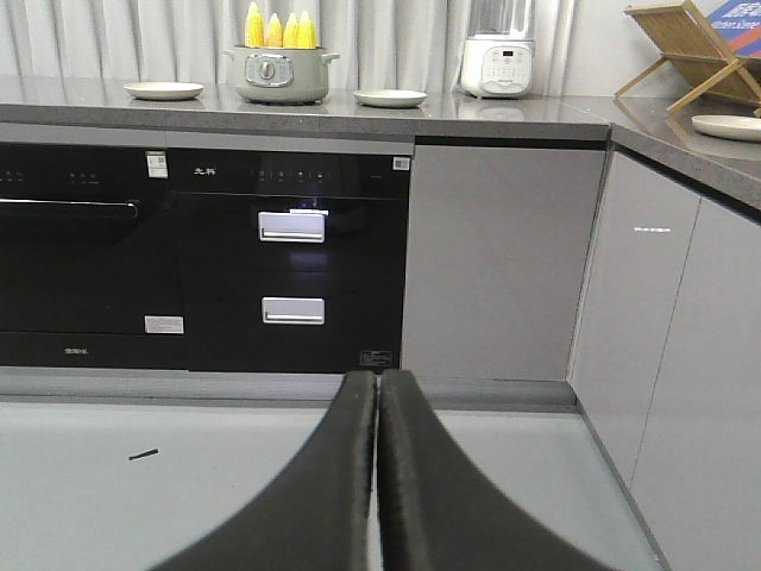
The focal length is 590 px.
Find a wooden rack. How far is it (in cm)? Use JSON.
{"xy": [687, 42], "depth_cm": 159.1}
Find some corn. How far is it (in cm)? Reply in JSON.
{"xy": [255, 24], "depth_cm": 153.8}
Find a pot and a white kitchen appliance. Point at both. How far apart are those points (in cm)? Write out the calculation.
Pot: pixel (268, 74), depth ≈ 144.5 cm
White kitchen appliance: pixel (497, 56), depth ≈ 173.1 cm
Difference in the image plane ≈ 63.3 cm
Depth difference = 173.1 − 144.5 = 28.6 cm
Distance = √(difference in the image plane² + depth difference²) = √(63.3² + 28.6²) = 69.5 cm
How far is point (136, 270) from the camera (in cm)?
154.4
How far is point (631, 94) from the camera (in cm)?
196.3
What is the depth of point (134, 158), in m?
1.43
